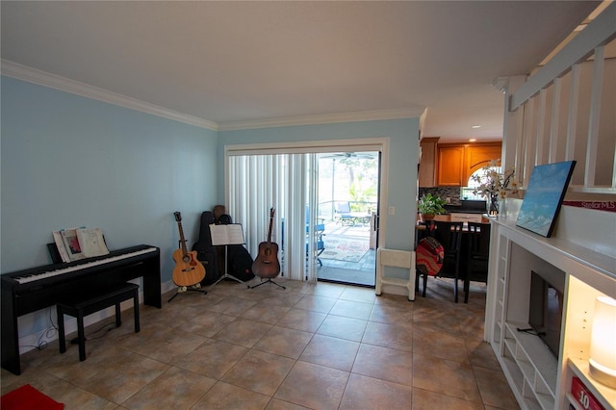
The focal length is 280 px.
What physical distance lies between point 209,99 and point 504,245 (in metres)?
3.22

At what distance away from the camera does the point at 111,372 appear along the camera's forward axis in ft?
7.02

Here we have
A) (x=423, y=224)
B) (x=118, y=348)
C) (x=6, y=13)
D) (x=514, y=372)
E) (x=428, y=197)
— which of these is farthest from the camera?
(x=428, y=197)

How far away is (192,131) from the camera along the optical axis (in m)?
4.01

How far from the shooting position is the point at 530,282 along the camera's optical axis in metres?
2.07

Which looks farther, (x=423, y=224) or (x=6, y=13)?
(x=423, y=224)

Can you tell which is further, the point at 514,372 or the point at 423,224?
the point at 423,224

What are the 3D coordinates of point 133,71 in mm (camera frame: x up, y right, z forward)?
(1122, -1470, 2350)

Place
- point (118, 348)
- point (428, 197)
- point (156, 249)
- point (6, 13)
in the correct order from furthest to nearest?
point (428, 197) → point (156, 249) → point (118, 348) → point (6, 13)

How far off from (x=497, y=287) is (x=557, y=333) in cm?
81

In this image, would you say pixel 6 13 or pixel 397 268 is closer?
pixel 6 13

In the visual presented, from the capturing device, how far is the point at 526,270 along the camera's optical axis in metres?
2.13

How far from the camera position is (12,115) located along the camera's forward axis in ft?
7.38

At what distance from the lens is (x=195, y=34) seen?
1743mm

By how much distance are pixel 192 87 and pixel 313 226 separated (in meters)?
2.40

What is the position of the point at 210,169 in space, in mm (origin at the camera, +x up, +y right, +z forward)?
(551, -1533, 4383)

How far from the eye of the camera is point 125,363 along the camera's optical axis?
2.26 m

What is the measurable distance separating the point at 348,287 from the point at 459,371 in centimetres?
189

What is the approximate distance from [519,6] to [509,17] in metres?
0.10

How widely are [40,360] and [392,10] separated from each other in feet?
11.7

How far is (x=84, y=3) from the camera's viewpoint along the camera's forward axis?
1466 mm

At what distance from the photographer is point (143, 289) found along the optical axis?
335cm

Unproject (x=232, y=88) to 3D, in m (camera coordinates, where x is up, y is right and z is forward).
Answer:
(1.14, -0.74, 2.72)
